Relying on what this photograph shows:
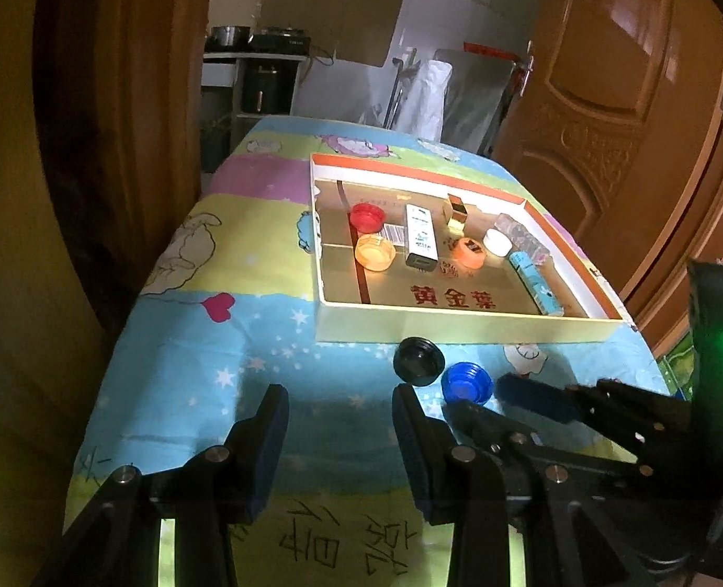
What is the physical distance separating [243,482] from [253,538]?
67 mm

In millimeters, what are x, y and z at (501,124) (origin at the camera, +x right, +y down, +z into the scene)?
(583, -697, 1099)

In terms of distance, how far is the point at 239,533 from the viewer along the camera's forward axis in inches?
3.91

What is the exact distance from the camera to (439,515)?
0.211 feet

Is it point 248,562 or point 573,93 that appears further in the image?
point 573,93

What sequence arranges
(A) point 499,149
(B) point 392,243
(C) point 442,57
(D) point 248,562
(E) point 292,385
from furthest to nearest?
(C) point 442,57 > (A) point 499,149 > (B) point 392,243 > (E) point 292,385 > (D) point 248,562

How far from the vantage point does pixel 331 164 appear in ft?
1.100

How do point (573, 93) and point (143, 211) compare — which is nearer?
point (143, 211)

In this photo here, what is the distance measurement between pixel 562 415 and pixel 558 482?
0.359ft

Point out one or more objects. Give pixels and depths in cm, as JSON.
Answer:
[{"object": "table", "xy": [179, 363], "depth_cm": 15.0}, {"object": "black cap", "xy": [418, 361], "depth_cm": 18.1}]

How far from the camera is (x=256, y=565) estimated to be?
0.297ft

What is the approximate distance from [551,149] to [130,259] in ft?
3.557

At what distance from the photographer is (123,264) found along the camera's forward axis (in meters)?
0.170

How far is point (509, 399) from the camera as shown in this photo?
0.180 metres

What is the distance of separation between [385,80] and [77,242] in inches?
88.04

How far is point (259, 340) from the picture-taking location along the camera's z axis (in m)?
0.175

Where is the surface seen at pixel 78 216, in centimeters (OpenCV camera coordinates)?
(-15.0, -4.5, 11.8)

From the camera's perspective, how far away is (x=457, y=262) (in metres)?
0.278
